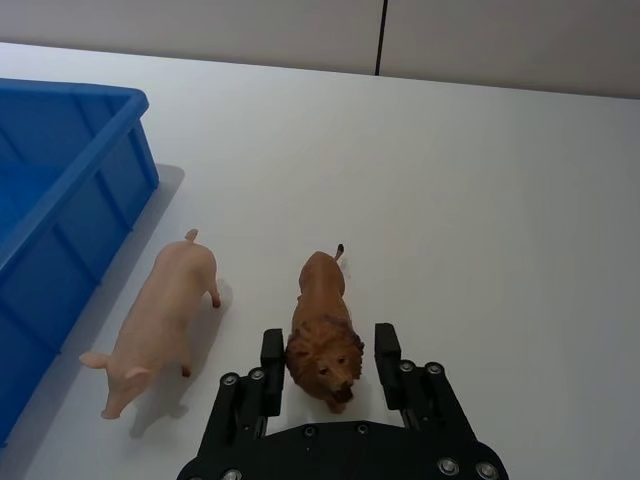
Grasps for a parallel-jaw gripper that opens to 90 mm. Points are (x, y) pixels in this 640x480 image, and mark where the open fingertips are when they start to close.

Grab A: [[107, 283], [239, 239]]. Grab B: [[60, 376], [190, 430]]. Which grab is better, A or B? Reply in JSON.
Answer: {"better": "B", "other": "slips"}

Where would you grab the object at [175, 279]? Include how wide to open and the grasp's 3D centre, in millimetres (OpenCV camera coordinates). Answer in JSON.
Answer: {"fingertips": [[98, 399], [228, 271]], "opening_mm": 90, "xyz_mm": [-77, 46, 207]}

